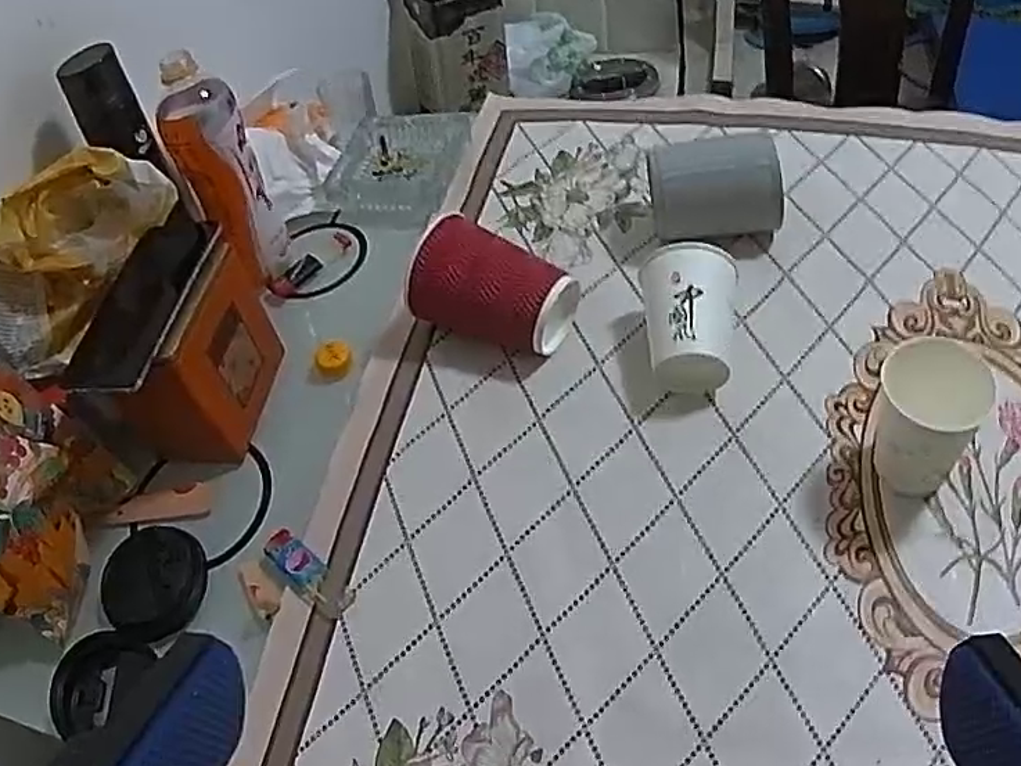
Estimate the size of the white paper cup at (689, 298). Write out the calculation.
True size ≈ 10.6 cm
Endpoints: (689, 243), (689, 392)
Size in pixels = 392 − 243 = 149 px
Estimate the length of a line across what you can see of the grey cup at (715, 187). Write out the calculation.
True size ≈ 10.4 cm
Endpoints: (651, 194), (782, 181)
Size in pixels = √((782 − 651)² + (194 − 181)²) = 132 px
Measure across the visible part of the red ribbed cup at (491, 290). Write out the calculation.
True size ≈ 7.5 cm
Endpoints: (473, 336), (511, 241)
Size in pixels = √((511 − 473)² + (336 − 241)²) = 102 px
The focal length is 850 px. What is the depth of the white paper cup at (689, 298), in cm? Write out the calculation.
Depth = focal length × true size / size in pixels = 850 × 10.6 / 149 = 60.5 cm
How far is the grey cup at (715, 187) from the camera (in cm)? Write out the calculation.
Depth = focal length × true size / size in pixels = 850 × 10.4 / 132 = 67.0 cm
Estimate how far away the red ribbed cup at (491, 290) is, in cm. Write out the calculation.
Depth = focal length × true size / size in pixels = 850 × 7.5 / 102 = 62.5 cm
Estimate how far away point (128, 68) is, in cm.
66.2
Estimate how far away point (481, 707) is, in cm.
47.4
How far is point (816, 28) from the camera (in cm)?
223.3
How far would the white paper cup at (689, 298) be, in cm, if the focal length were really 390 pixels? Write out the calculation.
Depth = focal length × true size / size in pixels = 390 × 10.6 / 149 = 27.7 cm
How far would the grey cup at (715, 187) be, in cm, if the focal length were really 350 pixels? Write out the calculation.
Depth = focal length × true size / size in pixels = 350 × 10.4 / 132 = 27.6 cm
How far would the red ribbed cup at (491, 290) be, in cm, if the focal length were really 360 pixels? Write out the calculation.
Depth = focal length × true size / size in pixels = 360 × 7.5 / 102 = 26.5 cm
